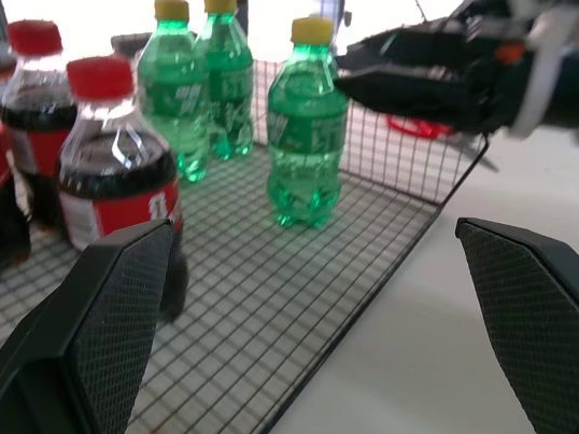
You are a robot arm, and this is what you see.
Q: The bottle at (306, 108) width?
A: 5.8 cm
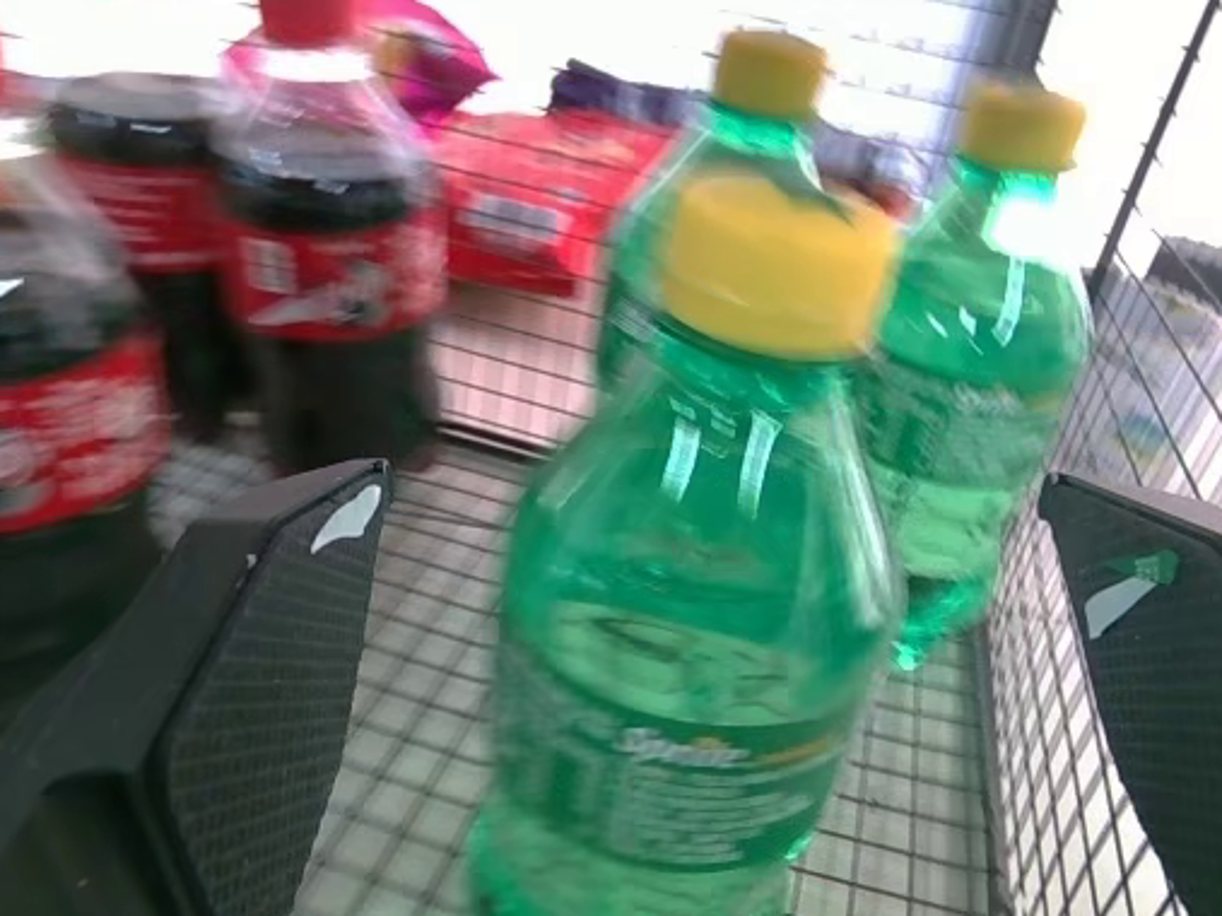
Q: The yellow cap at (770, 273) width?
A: 1.8 cm
